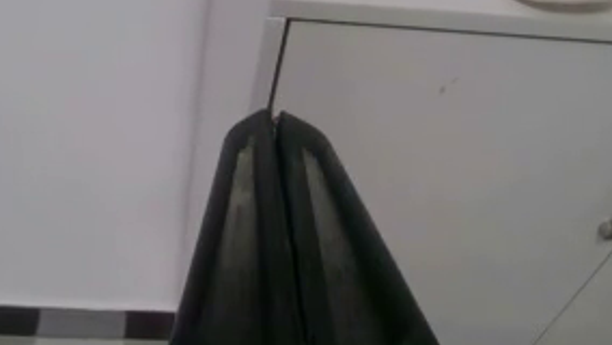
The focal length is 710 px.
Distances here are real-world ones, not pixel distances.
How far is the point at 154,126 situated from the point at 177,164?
0.179ft

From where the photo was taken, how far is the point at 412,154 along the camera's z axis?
0.34 metres

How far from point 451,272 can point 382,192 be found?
9.1 cm

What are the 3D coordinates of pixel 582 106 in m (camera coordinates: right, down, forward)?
(0.123, -0.030, 0.334)

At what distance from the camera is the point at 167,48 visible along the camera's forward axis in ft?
1.86

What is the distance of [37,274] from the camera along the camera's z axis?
0.76 meters

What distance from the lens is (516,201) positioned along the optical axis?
37.9cm

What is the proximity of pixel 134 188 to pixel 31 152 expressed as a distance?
106 millimetres

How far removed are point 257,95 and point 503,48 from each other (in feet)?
0.34

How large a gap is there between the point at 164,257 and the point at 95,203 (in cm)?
11.5

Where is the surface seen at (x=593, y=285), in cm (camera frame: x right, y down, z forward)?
(17.2, 6.9, 45.2)

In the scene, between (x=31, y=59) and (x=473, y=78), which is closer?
(x=473, y=78)

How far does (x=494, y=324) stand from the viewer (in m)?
0.47

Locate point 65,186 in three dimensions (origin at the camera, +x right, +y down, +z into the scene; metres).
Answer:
(-0.236, 0.014, 0.665)

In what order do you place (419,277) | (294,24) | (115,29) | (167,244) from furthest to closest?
(167,244), (115,29), (419,277), (294,24)

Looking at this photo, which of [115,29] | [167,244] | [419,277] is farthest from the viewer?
[167,244]

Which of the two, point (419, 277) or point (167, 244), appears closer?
point (419, 277)

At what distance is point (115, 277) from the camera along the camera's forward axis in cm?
78.3

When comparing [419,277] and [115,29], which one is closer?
[419,277]

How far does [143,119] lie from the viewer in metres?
0.62

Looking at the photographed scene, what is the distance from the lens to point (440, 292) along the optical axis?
0.43m

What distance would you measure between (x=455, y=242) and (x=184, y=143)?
12.72 inches

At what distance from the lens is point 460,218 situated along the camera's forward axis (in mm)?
381
